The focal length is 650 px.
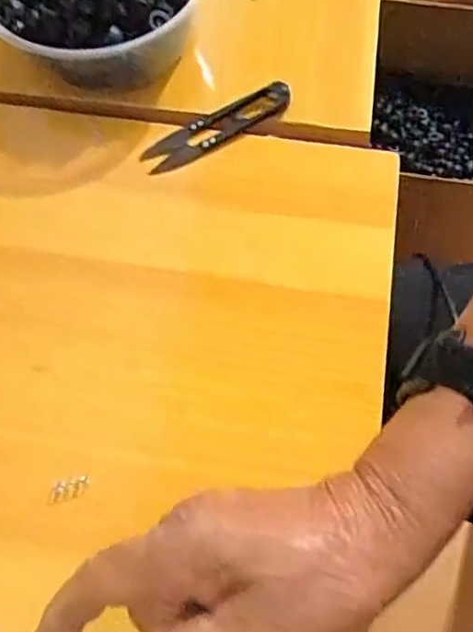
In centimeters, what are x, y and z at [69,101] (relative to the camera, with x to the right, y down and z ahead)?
(-10.6, -13.7, 42.0)

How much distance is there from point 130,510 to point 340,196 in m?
0.21

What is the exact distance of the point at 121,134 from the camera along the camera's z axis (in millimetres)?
409

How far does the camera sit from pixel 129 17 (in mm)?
381

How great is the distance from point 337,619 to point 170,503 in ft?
0.40

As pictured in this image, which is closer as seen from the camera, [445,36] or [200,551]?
[200,551]

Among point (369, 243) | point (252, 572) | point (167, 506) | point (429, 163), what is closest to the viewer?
point (252, 572)

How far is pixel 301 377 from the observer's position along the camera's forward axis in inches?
13.93

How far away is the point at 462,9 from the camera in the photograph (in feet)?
2.56

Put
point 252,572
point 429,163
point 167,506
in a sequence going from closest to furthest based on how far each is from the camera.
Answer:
point 252,572, point 167,506, point 429,163

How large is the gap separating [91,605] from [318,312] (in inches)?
7.38

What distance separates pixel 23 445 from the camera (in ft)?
1.13

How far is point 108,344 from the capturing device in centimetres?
36.2

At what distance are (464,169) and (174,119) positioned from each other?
1.726ft

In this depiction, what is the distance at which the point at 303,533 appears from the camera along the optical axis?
234mm

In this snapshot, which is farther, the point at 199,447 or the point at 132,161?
the point at 132,161

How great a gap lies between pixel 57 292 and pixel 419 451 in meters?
0.22

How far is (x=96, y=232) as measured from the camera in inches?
15.05

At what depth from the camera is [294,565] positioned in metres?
0.23

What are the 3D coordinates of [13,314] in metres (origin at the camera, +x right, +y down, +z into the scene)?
(-0.123, -0.001, 0.369)

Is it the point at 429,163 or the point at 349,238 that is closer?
the point at 349,238

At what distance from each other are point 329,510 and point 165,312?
0.16 metres

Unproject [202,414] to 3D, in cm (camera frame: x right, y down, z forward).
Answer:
(-1.8, 5.2, 34.8)
